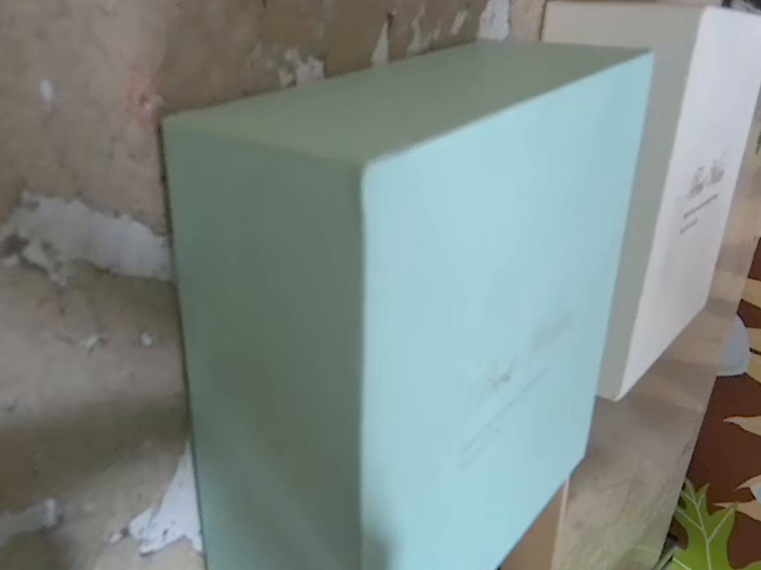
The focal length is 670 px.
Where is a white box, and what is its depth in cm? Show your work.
Position in the image: (707, 45)
Endpoints: (638, 378), (659, 5)
Span in the image = √((659 − 638)² + (378 − 5)²) = 374 px
Real span ≈ 8.9 cm
Distance = focal length × real span / span in the image = 670 × 8.9 / 374 = 15.9 cm
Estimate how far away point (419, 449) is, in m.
0.095
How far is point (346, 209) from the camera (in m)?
0.073
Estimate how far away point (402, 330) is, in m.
0.083
